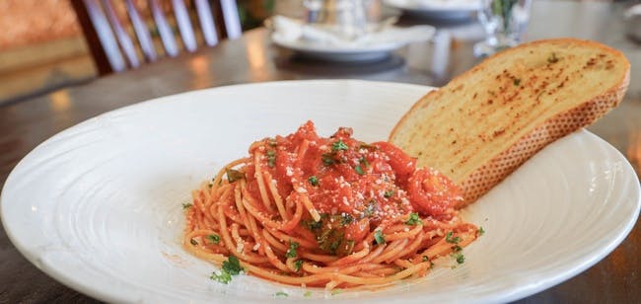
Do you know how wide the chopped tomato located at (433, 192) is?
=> 2.5 cm
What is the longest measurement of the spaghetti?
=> 13.6 cm
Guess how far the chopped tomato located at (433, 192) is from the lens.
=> 42.7 cm
